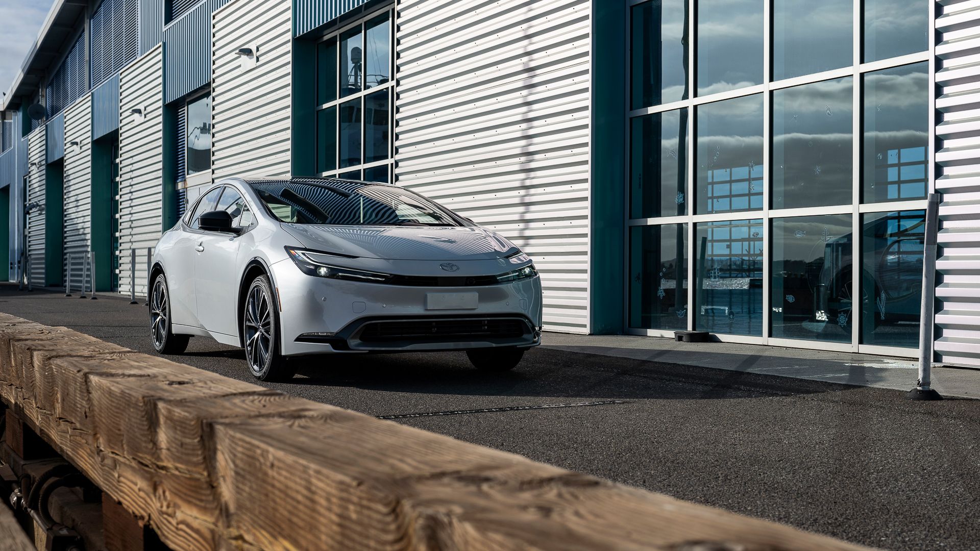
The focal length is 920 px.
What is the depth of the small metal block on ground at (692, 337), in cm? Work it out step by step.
Edges: (674, 336), (709, 336)
Real size ≈ 34.8 cm
Apparent size = 709 − 674 = 35 px
Distance from the camera = focal length × real size ÷ apparent size = 920 × 34.8 ÷ 35 = 914.7 cm
